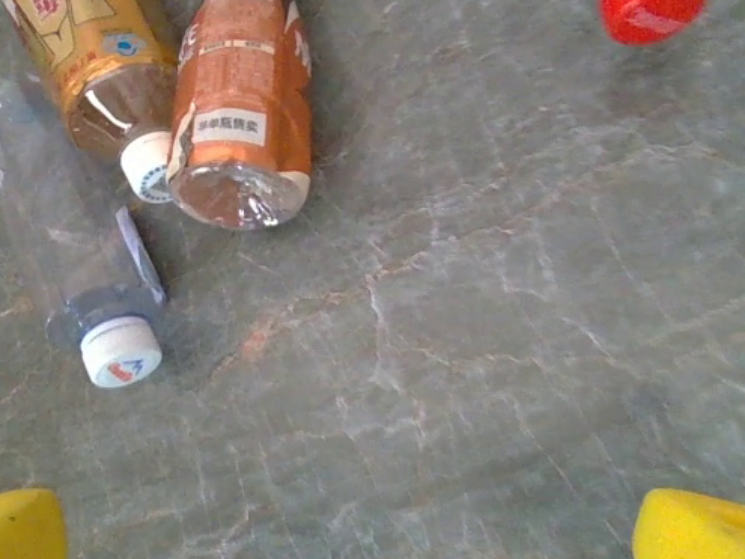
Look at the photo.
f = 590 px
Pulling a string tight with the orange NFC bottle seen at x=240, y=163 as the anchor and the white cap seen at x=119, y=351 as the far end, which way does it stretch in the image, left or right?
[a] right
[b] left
[b]
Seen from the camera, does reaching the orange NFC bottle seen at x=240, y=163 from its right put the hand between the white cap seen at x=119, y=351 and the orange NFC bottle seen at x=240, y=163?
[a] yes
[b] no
[b]
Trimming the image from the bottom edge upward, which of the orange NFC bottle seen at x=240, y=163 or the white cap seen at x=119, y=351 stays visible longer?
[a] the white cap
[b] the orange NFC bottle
[b]
